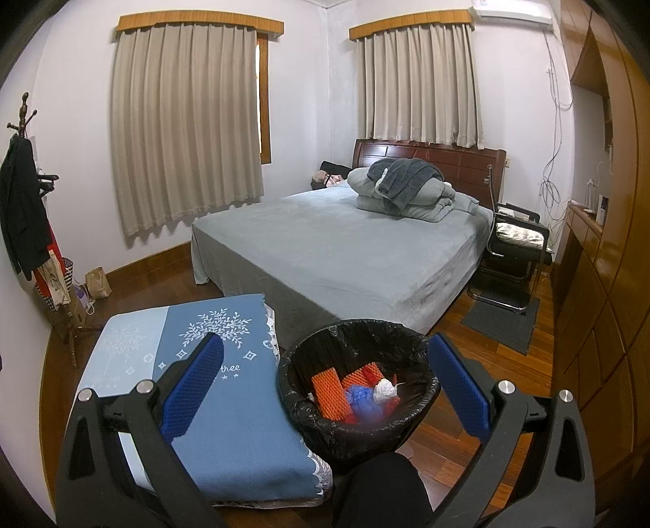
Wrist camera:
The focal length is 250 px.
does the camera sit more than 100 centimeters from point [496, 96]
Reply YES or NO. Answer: YES.
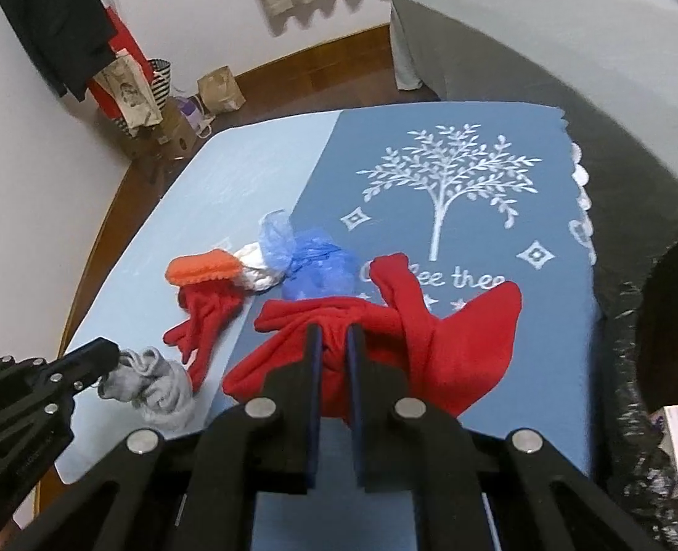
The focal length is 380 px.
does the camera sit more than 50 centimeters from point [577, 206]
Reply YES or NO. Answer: NO.
